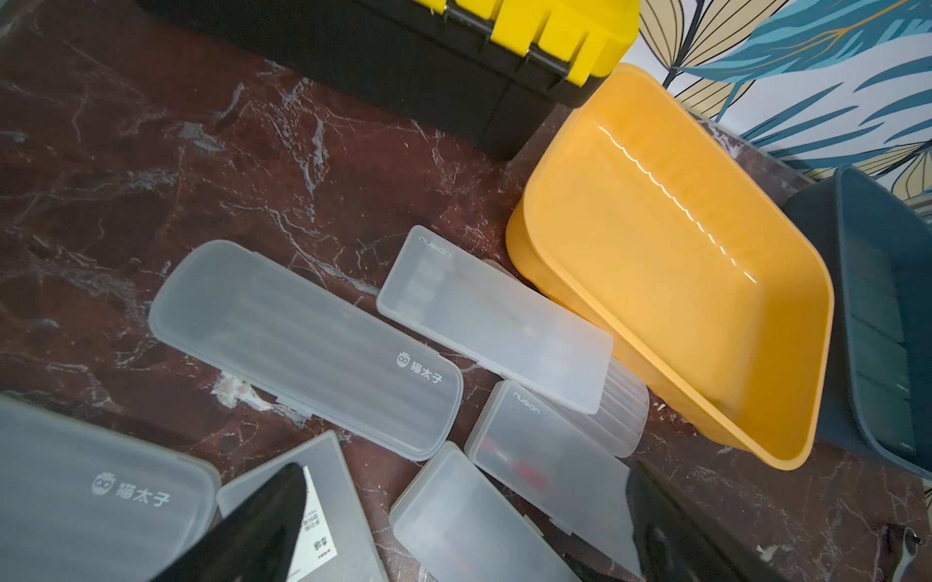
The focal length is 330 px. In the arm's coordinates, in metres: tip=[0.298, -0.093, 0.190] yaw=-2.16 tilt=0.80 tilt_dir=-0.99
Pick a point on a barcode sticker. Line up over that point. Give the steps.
Barcode sticker: at (315, 550)
Going straight down, the gripper lands at: (384, 417)
Offset right in the image ≈ -0.040 m
Offset up in the image ≈ -0.071 m
Image right, in the arm's axes = (cos(yaw), sin(yaw)) = (cos(-2.16), sin(-2.16)) = (-0.556, -0.831)
Image up, in the arm's axes = (-sin(yaw), cos(yaw)) = (0.831, -0.556)
Move = offset right · image right + offset up · image up = -0.040 · (-0.556, -0.831) + (-0.071) · (0.831, -0.556) = (-0.037, 0.073) m
Target = tip + move = (0.298, -0.093) + (-0.037, 0.073) = (0.261, -0.020) m
Distance to move = √((-0.037)² + 0.073²) = 0.082 m
Lined up before the move (within 0.02 m)? 0.082 ≥ 0.02, so no
